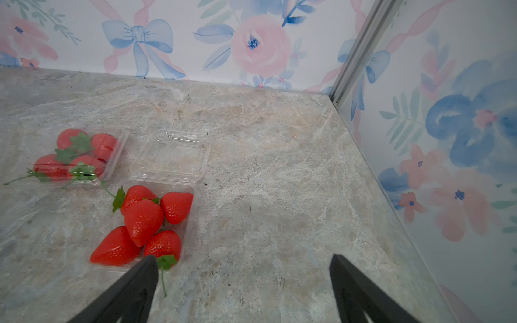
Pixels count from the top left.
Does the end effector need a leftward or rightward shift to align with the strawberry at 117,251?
left
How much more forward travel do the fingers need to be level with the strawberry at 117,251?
approx. 0.064m
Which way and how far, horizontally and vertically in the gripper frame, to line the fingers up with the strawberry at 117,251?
left by 0.134m / down by 0.073m
